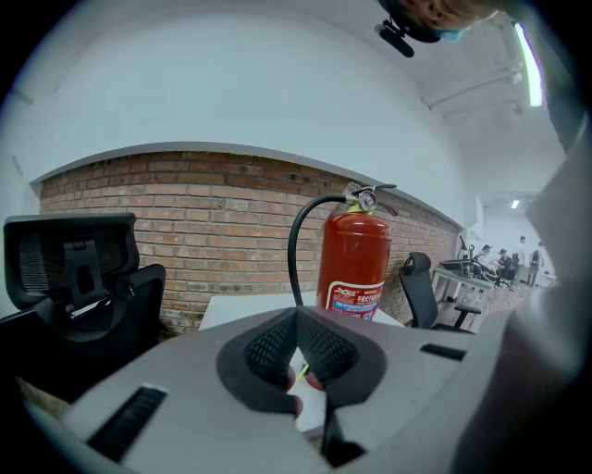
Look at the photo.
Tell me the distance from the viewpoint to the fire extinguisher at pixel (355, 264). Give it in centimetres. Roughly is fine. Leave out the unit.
21
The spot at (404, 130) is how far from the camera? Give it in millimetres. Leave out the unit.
753
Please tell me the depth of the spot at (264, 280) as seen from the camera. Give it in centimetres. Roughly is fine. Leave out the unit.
71
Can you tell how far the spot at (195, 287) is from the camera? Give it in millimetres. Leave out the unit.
599
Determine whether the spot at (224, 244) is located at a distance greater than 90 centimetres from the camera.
no
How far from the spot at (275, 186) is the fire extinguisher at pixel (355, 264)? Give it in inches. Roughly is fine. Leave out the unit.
23
